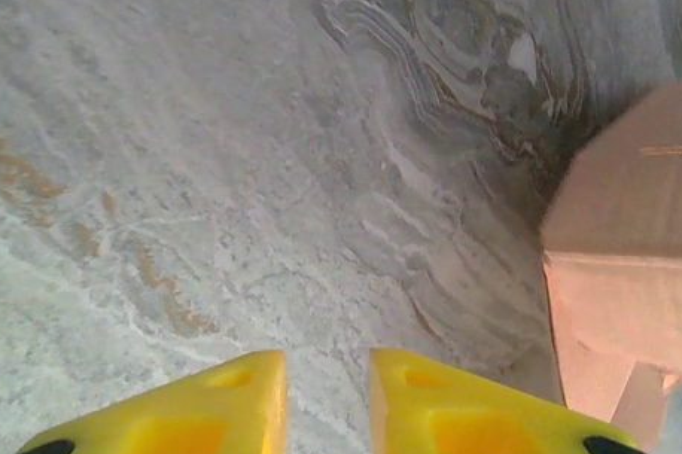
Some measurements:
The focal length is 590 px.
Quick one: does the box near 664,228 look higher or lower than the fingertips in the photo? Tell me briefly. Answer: The box near 664,228 is higher in the photo.
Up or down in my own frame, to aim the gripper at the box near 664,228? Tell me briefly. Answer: Move the gripper down.
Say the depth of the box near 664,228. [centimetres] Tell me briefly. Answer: Depth: 18.3 cm.
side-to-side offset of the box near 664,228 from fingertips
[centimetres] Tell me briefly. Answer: I'd say 10.8 cm right.
